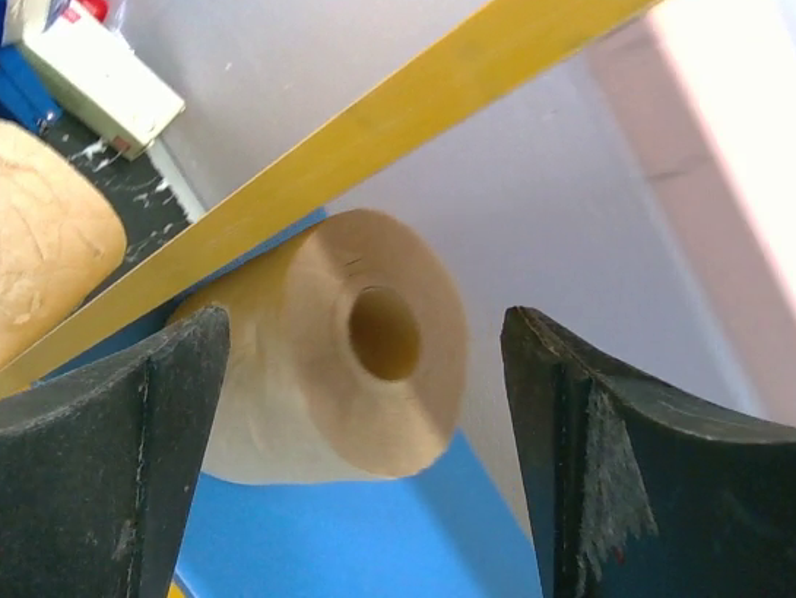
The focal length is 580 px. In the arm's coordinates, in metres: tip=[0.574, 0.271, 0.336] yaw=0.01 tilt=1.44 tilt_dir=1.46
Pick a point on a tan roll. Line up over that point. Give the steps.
Tan roll: at (330, 379)
Going straight down, the gripper lands at: (236, 373)
Gap right in the picture ≈ 0.035 m
Gap up in the picture ≈ 0.004 m
Picture right, in the arm's axes = (cos(yaw), sin(yaw)) = (cos(0.01), sin(0.01)) = (1.000, 0.010)
Picture up, in the arm's axes = (-sin(yaw), cos(yaw)) = (-0.010, 1.000)
Move = gap right × picture right + gap up × picture up = 0.035 × (1.000, 0.010) + 0.004 × (-0.010, 1.000) = (0.035, 0.004) m
Goal = tip + move = (0.574, 0.271) + (0.035, 0.004) = (0.609, 0.275) m
Length of the move = √(0.035² + 0.004²) = 0.035 m
Lined up already (within 0.02 m)? 0.035 ≥ 0.02, so no
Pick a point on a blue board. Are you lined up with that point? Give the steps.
Blue board: at (367, 547)
Going straight down, the gripper lands at: (236, 373)
Gap right in the picture ≈ 0.153 m
Gap up in the picture ≈ -0.046 m
Picture right, in the arm's axes = (cos(yaw), sin(yaw)) = (cos(0.01), sin(0.01)) = (1.000, 0.010)
Picture up, in the arm's axes = (-sin(yaw), cos(yaw)) = (-0.010, 1.000)
Move = gap right × picture right + gap up × picture up = 0.153 × (1.000, 0.010) + (-0.046) × (-0.010, 1.000) = (0.153, -0.044) m
Goal = tip + move = (0.574, 0.271) + (0.153, -0.044) = (0.727, 0.227) m
Length of the move = √(0.153² + (-0.044)²) = 0.159 m
Lined up (within 0.02 m)? 0.159 ≥ 0.02, so no
